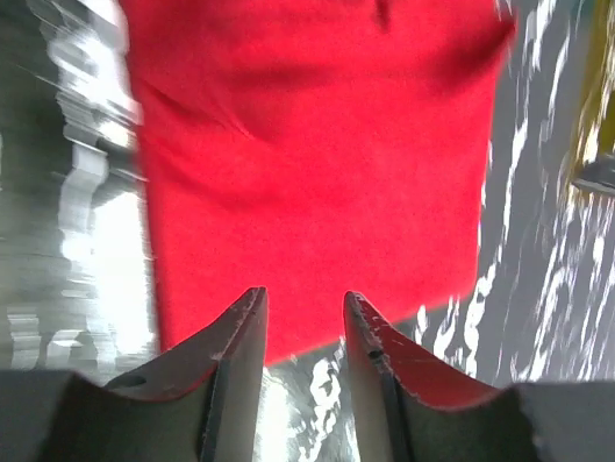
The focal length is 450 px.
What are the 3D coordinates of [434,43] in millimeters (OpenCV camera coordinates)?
(81, -120, 291)

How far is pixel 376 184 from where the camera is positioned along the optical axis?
29.7cm

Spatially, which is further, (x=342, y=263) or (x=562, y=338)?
(x=562, y=338)

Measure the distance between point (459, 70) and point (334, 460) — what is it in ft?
1.041

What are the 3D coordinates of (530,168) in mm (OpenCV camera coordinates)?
(198, -55, 399)

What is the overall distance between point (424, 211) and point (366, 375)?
241mm

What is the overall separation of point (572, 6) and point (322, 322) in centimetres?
32.3

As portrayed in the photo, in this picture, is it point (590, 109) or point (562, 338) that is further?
point (562, 338)

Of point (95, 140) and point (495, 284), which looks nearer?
point (95, 140)

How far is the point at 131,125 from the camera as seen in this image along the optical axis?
0.695 feet

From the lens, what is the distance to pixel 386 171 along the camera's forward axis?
29.9 centimetres

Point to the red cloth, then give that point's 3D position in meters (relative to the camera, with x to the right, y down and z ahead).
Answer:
(309, 134), at (0.001, -0.055, 0.259)

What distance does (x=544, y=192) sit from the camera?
1.391ft

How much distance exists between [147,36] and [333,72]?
10.0cm

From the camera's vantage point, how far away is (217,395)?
84 mm

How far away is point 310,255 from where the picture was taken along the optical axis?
11.24 inches

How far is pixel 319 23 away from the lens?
0.241 meters

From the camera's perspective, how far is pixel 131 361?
0.808 feet
